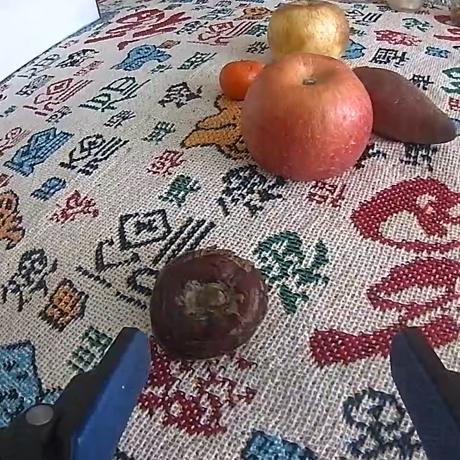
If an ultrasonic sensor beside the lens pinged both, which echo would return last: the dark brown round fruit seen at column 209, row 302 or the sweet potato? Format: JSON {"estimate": "the sweet potato"}
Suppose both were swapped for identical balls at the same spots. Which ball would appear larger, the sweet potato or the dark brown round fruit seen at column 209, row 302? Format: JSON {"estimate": "the dark brown round fruit"}
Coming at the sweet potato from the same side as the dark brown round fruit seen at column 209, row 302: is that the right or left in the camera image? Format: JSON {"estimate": "left"}
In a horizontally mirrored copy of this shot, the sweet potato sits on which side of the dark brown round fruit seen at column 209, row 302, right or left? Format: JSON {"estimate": "left"}
